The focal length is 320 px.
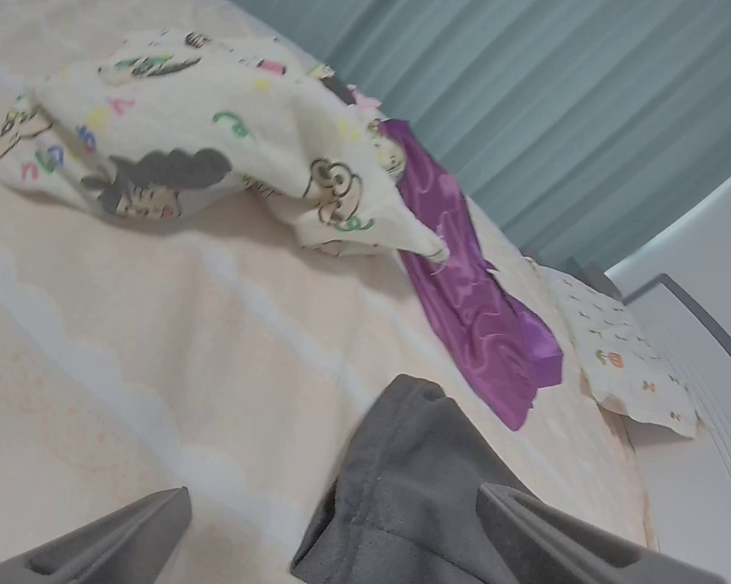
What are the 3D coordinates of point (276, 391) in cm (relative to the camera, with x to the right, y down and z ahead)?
(-3.7, 4.1, 12.5)

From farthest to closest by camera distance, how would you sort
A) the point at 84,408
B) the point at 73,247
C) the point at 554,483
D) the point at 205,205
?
the point at 554,483 > the point at 205,205 > the point at 73,247 > the point at 84,408

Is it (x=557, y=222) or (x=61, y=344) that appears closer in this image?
(x=61, y=344)

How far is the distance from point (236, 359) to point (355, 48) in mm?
1599

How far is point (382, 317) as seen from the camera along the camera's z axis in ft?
0.707

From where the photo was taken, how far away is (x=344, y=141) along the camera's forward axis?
15.1cm

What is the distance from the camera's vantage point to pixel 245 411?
110mm

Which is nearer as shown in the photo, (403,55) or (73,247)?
(73,247)

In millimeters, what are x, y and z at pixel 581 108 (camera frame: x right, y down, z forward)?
(931, -807, 1160)

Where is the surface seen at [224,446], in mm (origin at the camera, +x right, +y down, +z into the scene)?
(-49, 53, 96)

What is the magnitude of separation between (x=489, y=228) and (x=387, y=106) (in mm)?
819

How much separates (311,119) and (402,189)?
0.180 meters

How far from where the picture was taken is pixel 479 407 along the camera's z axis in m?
0.235

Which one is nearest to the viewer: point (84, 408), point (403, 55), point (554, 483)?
point (84, 408)

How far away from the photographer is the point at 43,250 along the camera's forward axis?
87 mm

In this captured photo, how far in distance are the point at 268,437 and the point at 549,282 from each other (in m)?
1.141

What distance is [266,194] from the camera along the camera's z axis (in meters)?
0.192

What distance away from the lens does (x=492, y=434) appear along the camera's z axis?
226 mm

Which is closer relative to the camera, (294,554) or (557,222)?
(294,554)

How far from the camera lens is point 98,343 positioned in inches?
3.35

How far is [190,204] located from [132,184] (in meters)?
0.038

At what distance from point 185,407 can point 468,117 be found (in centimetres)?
155.0

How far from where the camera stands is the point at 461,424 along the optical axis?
15.2 cm
